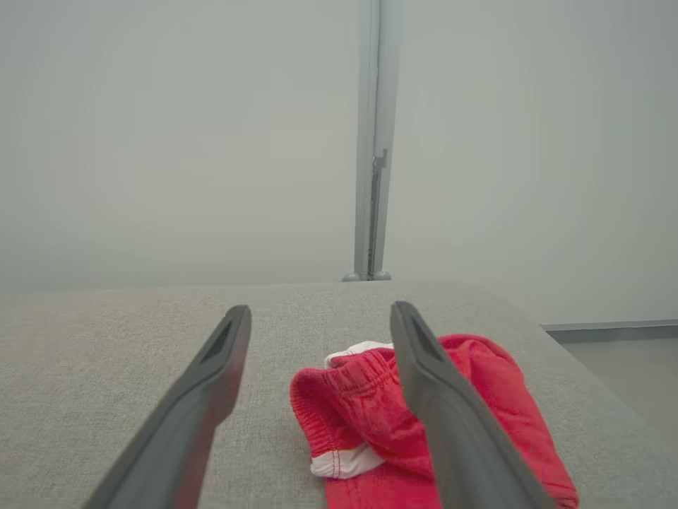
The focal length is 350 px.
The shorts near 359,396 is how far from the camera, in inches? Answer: I'd estimate 7.0in.
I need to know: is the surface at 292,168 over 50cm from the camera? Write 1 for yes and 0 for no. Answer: 1
